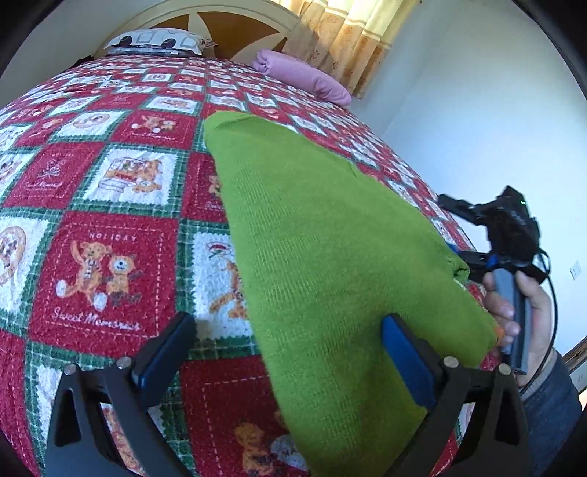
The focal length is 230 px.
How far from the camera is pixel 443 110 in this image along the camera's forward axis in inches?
45.25

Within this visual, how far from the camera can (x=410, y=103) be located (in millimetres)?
1417

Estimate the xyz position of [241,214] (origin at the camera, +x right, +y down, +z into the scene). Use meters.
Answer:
(-0.027, -0.021, 0.133)

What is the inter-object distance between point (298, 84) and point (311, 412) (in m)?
1.189

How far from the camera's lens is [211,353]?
0.317 ft

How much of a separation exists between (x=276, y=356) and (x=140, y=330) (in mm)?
67

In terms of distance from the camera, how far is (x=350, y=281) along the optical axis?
0.383ft

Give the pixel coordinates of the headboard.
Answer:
[234, 29]

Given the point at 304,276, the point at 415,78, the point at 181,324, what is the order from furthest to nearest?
the point at 415,78
the point at 304,276
the point at 181,324

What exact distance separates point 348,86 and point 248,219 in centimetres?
172.1

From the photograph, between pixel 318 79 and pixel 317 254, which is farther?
pixel 318 79

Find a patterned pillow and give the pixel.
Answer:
(158, 42)

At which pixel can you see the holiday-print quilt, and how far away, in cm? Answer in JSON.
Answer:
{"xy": [109, 228], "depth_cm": 10.9}

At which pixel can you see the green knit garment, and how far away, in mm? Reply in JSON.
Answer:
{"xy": [330, 250], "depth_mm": 125}

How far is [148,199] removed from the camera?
137 mm

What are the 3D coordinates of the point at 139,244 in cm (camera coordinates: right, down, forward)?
(-8.8, -0.3, 11.3)

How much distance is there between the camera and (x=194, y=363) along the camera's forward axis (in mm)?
89

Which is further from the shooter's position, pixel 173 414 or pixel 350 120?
pixel 350 120

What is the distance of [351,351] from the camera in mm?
95

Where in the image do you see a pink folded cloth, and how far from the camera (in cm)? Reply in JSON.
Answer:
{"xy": [304, 75], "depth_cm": 86.1}

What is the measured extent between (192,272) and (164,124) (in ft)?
0.683

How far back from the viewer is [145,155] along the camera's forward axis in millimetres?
165
